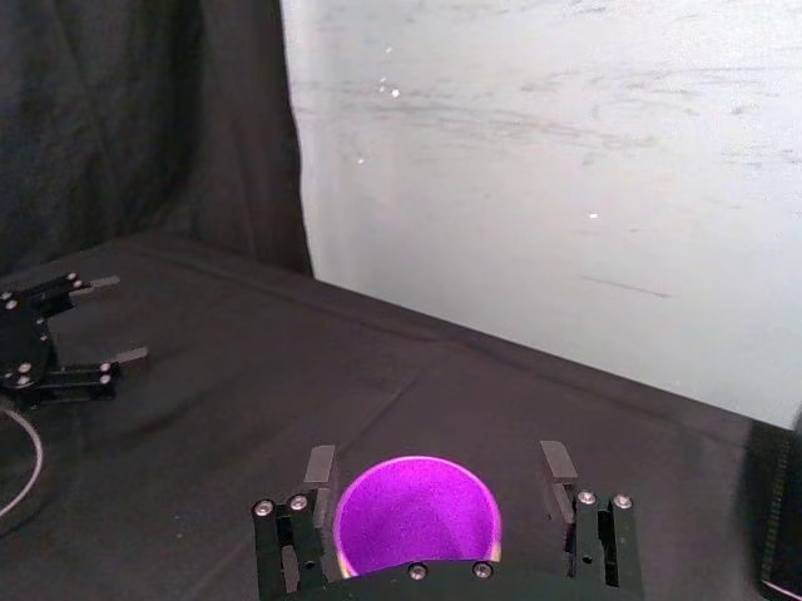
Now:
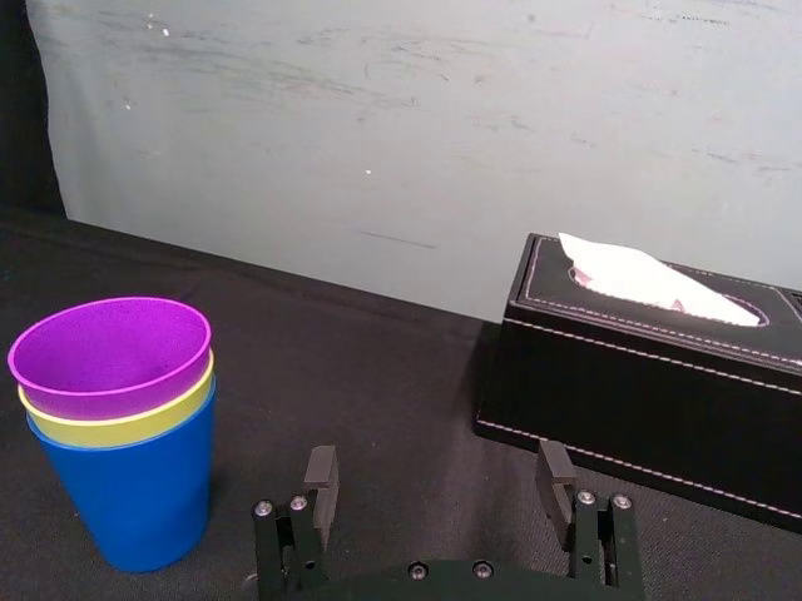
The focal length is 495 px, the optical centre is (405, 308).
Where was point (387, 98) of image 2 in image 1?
[620, 139]
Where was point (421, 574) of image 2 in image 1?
on the gripper
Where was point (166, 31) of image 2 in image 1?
[395, 92]
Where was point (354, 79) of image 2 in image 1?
[581, 122]
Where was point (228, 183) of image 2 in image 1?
[447, 226]
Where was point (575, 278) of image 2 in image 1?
out of view
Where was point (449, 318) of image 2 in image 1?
[706, 414]
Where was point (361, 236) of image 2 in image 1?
[582, 280]
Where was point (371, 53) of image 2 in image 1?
[603, 93]
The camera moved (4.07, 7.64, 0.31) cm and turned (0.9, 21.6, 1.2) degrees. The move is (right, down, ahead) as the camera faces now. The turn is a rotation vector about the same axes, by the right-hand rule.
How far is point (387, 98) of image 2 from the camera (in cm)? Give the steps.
Match in image 1: (620, 139)
Lens distortion: small
Without the rotation = (620, 139) rotated by (-0.9, -21.6, -1.2) degrees = (418, 159)
Disparity in y = 159 - 98 = 61 px
Pixels from centre = 159 - 308 = -149 px
Depth = (focal length × move down - pixels from centre × move ahead) / disparity = (495 × 7.64 - (-149) × 0.31) / 61 = (3781.8 - (-46.19)) / 61 = 3827.99 / 61 = 62.8 cm
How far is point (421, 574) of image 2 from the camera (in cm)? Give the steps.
Match in image 1: it moves with the camera, so can't triangulate
Depth by eye ≈ 11.9 cm
